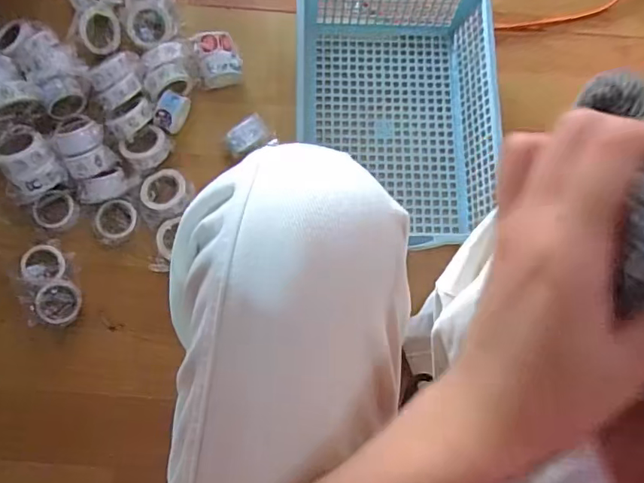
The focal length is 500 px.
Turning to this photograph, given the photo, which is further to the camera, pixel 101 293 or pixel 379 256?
pixel 101 293

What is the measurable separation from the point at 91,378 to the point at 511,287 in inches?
24.29

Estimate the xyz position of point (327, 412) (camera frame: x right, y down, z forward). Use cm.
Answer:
(0.2, 8.4, 24.7)

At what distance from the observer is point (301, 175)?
250mm

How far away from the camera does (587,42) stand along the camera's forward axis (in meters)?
0.759

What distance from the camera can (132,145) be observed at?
651 millimetres

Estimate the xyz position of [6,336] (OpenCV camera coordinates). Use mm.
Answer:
(-518, 156, 790)

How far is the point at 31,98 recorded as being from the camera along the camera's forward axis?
579mm

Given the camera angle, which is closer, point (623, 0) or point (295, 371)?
point (295, 371)

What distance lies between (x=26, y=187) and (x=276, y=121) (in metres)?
0.331

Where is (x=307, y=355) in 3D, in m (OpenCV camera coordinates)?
(-0.007, 0.054, 0.237)

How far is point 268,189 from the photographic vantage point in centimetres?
24.1

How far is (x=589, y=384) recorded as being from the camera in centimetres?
17.0

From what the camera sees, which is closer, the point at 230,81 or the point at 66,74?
the point at 66,74

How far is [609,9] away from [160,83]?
663 mm

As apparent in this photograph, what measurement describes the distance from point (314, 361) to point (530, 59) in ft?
2.190

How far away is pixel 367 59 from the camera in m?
0.732

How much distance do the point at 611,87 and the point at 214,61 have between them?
55.1cm

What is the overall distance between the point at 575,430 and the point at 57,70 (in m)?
0.663

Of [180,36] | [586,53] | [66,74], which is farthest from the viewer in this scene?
[586,53]

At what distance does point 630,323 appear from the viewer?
0.163m

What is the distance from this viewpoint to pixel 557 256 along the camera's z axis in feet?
0.537

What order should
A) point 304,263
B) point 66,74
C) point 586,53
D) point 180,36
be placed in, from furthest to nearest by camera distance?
1. point 586,53
2. point 180,36
3. point 66,74
4. point 304,263
